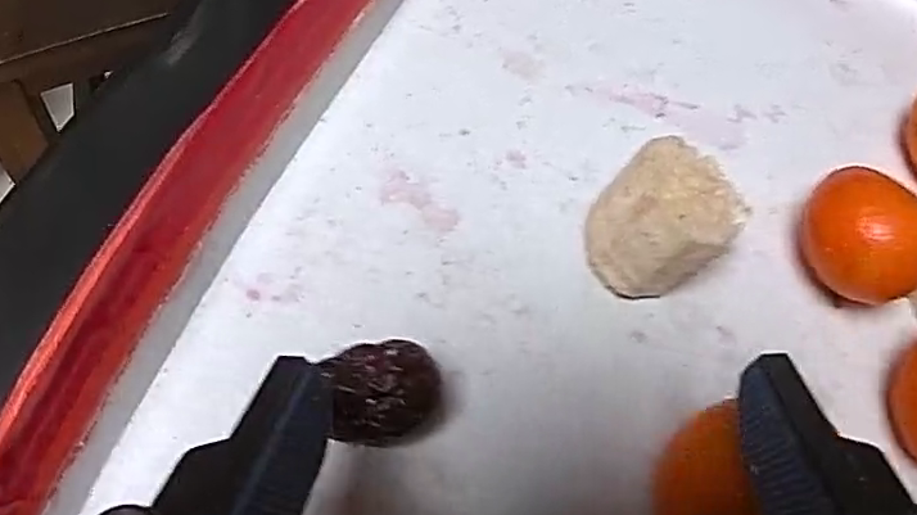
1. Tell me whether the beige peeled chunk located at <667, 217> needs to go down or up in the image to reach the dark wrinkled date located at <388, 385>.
down
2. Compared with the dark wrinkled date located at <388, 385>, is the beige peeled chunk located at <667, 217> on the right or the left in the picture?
right
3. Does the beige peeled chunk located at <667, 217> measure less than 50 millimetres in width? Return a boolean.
true
